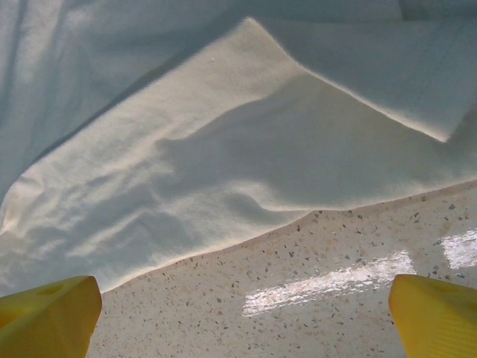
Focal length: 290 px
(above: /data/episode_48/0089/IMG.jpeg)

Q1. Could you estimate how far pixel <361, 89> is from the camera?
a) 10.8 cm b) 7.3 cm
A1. a) 10.8 cm

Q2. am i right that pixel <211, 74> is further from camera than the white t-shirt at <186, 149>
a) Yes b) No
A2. b) No

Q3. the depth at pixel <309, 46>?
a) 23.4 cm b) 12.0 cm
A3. b) 12.0 cm

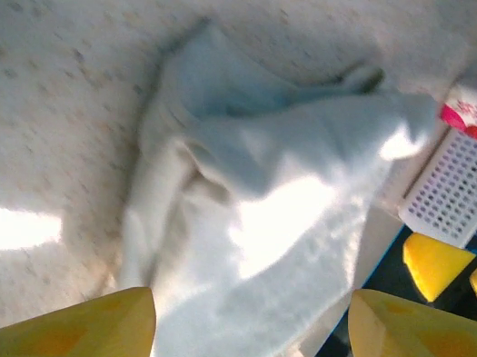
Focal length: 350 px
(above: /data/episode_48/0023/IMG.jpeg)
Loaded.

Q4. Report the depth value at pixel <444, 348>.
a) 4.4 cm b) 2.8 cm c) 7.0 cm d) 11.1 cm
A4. c) 7.0 cm

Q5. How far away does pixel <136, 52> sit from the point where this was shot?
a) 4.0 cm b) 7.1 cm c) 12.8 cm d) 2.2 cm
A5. c) 12.8 cm

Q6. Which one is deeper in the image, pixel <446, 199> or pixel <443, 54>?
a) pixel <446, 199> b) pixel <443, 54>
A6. a) pixel <446, 199>

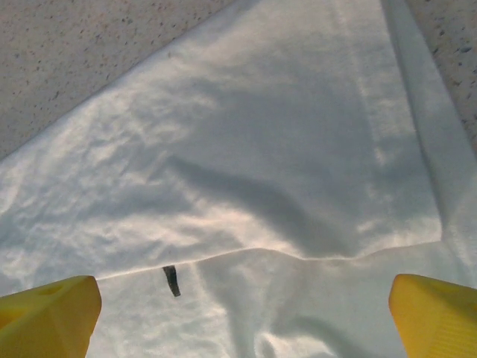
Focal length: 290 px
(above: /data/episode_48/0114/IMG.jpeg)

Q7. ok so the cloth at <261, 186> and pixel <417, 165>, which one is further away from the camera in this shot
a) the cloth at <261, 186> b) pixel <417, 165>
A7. a) the cloth at <261, 186>

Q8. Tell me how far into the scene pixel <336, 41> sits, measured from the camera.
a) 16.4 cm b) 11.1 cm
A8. a) 16.4 cm

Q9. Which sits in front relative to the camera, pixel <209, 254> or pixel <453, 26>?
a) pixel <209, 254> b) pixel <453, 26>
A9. b) pixel <453, 26>

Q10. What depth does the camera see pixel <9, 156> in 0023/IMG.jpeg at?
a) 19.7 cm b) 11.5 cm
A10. b) 11.5 cm

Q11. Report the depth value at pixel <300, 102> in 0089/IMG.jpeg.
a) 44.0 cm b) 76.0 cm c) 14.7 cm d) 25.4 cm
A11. c) 14.7 cm

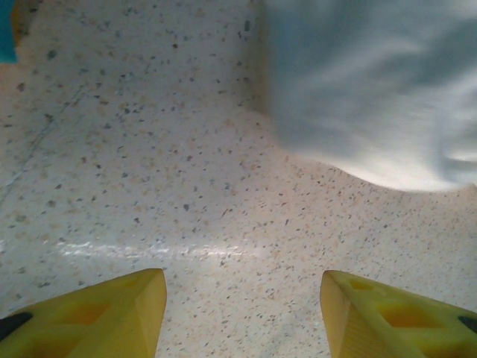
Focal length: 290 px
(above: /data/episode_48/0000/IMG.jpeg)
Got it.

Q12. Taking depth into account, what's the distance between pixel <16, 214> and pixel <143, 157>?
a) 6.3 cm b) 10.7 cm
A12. a) 6.3 cm

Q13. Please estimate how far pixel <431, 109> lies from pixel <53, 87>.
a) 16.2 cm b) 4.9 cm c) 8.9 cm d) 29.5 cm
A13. a) 16.2 cm

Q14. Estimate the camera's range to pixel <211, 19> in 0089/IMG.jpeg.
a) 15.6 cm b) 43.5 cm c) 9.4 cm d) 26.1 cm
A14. a) 15.6 cm

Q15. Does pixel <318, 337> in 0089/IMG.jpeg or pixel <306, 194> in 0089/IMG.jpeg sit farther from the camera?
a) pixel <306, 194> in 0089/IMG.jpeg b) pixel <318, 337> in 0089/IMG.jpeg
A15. b) pixel <318, 337> in 0089/IMG.jpeg

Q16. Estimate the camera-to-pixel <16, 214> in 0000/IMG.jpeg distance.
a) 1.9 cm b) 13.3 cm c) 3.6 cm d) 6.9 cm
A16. b) 13.3 cm

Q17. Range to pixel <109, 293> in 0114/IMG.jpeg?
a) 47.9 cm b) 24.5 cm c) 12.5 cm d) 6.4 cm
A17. b) 24.5 cm

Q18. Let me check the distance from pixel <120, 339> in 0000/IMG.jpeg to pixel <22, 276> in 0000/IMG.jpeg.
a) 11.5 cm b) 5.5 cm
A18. a) 11.5 cm

